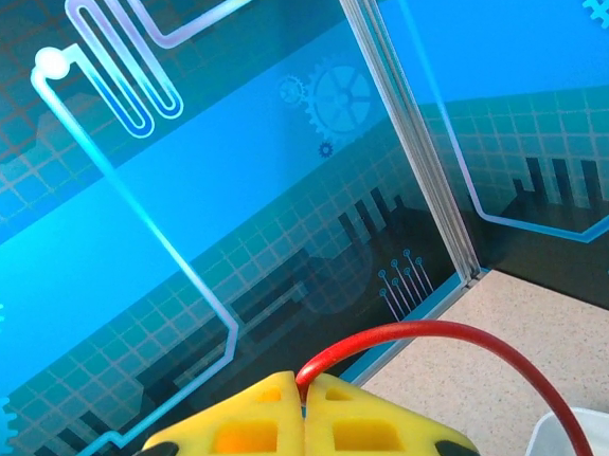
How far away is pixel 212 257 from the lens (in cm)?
71.6

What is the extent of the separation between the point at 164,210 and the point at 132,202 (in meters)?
0.049

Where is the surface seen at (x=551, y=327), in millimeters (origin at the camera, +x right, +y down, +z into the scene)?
(436, 176, 726)

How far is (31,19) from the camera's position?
0.550m

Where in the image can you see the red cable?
(435, 328)

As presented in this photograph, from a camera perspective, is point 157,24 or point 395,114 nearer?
point 157,24

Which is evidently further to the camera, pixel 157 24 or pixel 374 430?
pixel 157 24

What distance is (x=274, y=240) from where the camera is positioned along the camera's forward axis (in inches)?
29.96

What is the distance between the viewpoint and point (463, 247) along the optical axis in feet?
3.073

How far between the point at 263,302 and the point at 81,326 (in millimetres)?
307

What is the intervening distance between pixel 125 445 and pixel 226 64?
68.1 centimetres

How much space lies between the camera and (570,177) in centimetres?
61.9

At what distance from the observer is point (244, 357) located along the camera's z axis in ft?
2.563

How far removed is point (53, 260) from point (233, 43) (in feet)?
1.429

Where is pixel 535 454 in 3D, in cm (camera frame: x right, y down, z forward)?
(30.0, 29.4, 52.6)

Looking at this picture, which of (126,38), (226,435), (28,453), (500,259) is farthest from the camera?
(500,259)

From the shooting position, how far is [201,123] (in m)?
0.667

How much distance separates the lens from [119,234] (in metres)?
0.645
